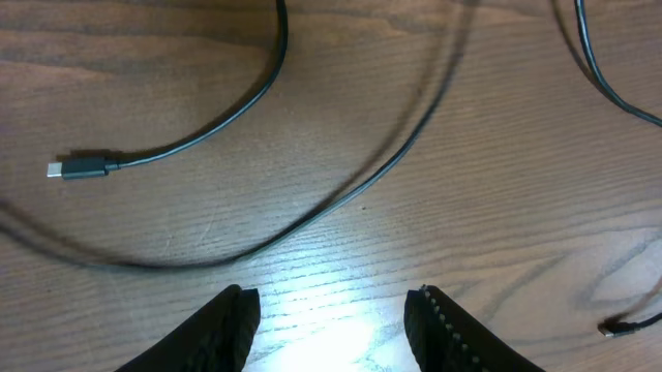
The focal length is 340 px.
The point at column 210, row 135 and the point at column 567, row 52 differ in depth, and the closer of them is the point at column 210, row 135.
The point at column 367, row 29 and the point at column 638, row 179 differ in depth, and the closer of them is the point at column 367, row 29.
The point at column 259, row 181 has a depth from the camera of 8.1 inches.
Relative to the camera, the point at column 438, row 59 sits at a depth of 8.6 inches.
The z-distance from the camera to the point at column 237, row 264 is 8.3 inches.
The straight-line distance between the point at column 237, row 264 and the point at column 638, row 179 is 12.6 inches.
